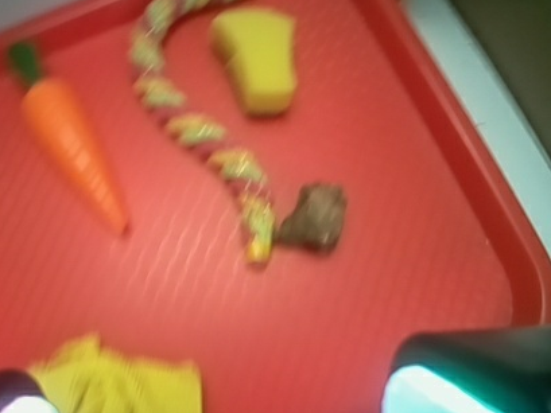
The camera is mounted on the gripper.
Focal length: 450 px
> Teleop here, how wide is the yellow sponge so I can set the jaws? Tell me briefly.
Best guess: 39 millimetres.
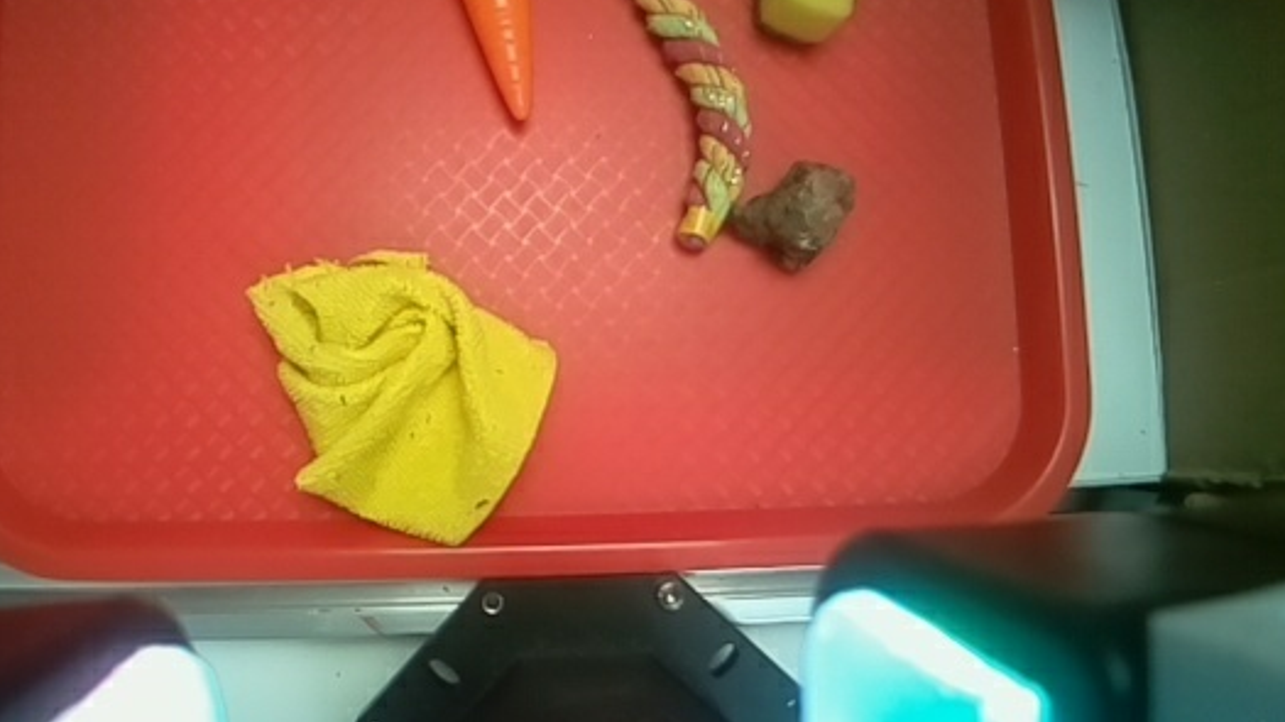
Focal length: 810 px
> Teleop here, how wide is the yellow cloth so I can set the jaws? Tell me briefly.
Best guess: 102 millimetres.
